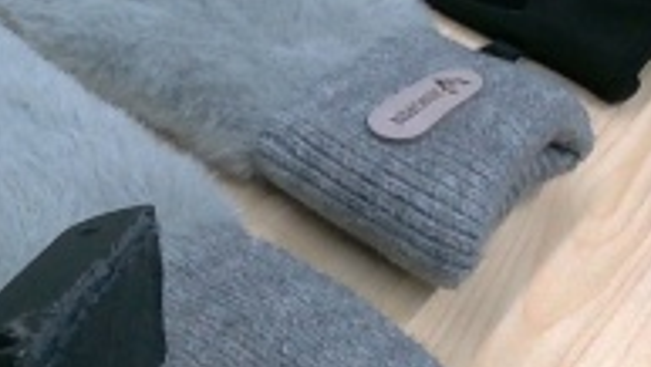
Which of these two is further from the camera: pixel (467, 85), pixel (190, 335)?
pixel (467, 85)
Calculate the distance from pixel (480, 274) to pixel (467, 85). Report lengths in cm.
5.1
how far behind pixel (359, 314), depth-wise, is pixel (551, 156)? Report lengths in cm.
5.8
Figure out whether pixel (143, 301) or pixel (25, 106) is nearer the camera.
pixel (143, 301)
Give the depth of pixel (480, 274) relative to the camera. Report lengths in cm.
19.7
